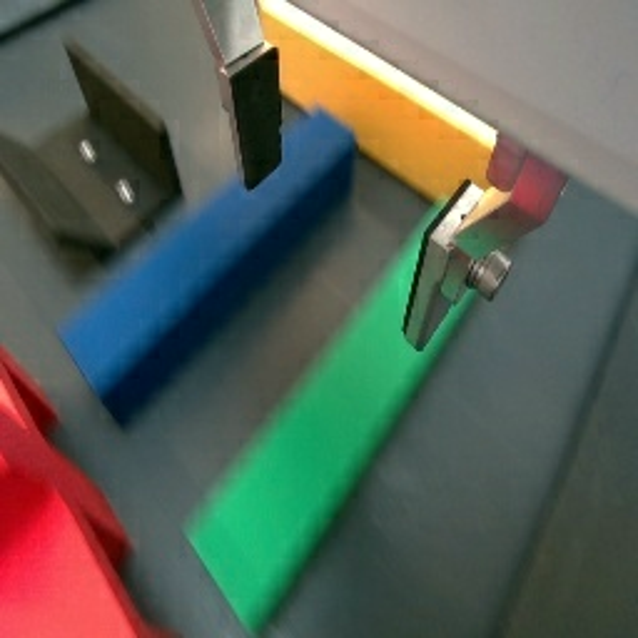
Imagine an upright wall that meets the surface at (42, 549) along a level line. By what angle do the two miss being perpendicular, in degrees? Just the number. 5
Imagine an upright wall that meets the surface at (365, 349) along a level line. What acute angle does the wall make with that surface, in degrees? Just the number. 89
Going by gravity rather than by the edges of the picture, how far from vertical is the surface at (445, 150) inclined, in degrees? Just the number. 0
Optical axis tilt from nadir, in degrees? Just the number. 34
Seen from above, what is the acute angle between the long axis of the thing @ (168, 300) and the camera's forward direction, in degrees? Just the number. 40
